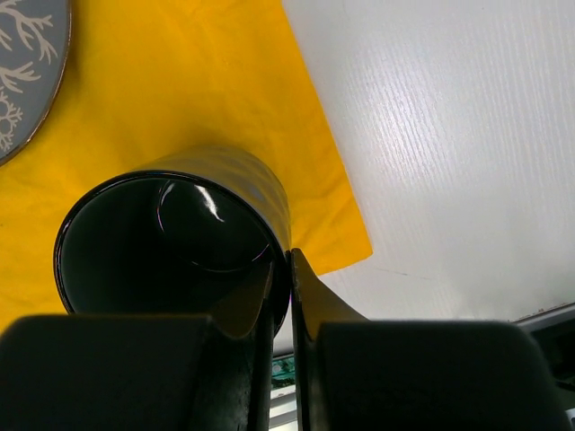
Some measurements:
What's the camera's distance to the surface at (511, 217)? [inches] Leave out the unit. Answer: 9.2
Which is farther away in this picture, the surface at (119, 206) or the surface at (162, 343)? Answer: surface at (119, 206)
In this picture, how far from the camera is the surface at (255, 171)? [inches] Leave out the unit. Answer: 7.3
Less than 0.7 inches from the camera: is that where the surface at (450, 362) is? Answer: no
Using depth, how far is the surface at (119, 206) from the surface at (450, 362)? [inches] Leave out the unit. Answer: 6.2
